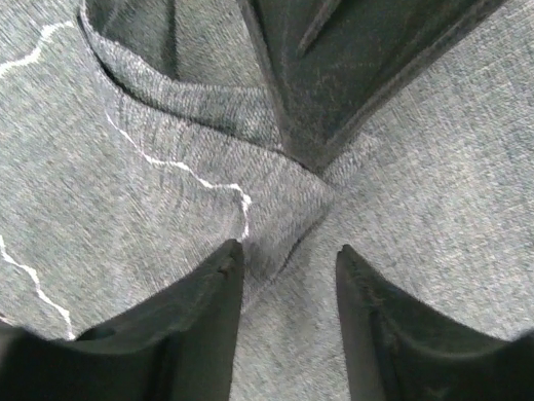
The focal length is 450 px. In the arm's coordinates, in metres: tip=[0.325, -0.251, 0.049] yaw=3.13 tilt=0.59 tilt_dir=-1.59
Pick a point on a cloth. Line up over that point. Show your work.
Cloth: pixel (74, 146)
Spot straight below the gripper: (288, 231)
Gap right in the picture ≈ -0.084 m
Gap up in the picture ≈ 0.028 m
Picture right, in the arm's axes = (cos(yaw), sin(yaw)) = (cos(3.13), sin(3.13)) = (-1.000, 0.012)
Picture up, in the arm's axes = (-sin(yaw), cos(yaw)) = (-0.012, -1.000)
Move = gap right × picture right + gap up × picture up = -0.084 × (-1.000, 0.012) + 0.028 × (-0.012, -1.000) = (0.084, -0.029) m
New position = tip + move = (0.325, -0.251) + (0.084, -0.029) = (0.409, -0.280) m
Length of the move = √(0.084² + (-0.029)²) = 0.089 m
Lined up already (within 0.02 m)? 0.089 ≥ 0.02, so no
